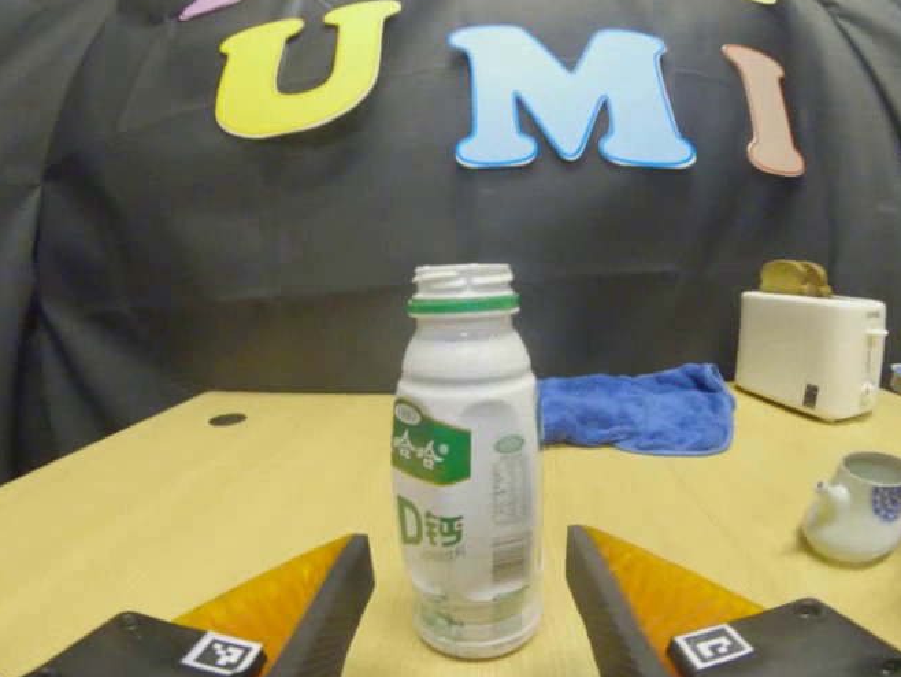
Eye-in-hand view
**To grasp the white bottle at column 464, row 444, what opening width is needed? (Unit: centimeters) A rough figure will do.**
Somewhere near 5 cm.

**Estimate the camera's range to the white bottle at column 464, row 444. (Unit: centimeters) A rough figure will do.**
14 cm from the camera.

